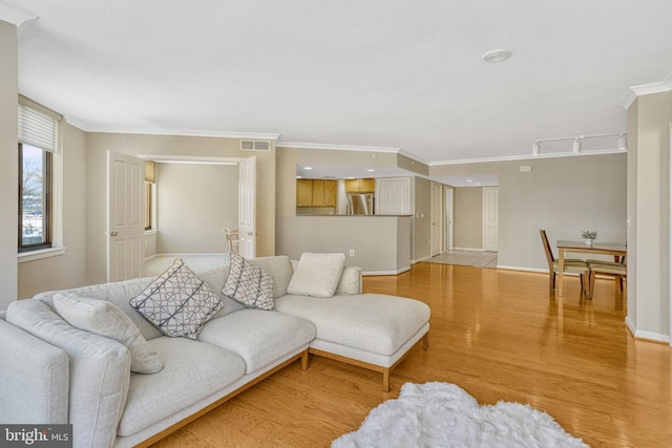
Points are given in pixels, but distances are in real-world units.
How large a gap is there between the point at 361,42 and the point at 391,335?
204 centimetres

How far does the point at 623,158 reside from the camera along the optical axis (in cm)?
589

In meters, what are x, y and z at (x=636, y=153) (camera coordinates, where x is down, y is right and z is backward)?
(-0.67, 2.88, -3.20)

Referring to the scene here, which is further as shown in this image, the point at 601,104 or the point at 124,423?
the point at 601,104

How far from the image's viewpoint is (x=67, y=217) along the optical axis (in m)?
4.27

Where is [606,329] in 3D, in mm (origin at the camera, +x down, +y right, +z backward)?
(1073, 2736, -3377)

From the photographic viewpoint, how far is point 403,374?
7.98ft

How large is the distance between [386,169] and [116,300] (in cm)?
529

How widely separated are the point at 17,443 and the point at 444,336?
9.77ft

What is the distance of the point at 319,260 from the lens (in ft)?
10.2

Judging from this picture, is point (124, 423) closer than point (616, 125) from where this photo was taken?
Yes

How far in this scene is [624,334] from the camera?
128 inches

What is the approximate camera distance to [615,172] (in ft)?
19.5

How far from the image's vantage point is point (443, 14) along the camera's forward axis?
2.03 m

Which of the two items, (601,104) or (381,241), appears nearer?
(601,104)

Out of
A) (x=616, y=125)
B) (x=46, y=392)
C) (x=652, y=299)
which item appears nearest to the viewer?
(x=46, y=392)

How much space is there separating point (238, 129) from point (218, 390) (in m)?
3.84

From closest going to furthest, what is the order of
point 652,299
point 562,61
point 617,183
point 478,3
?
1. point 478,3
2. point 562,61
3. point 652,299
4. point 617,183

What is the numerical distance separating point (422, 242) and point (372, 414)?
249 inches

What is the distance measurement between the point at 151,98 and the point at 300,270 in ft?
8.02

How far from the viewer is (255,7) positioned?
2.00 m

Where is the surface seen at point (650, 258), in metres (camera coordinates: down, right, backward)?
(0.32, 2.94, -3.12)

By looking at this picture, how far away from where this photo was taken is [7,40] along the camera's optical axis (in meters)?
2.10
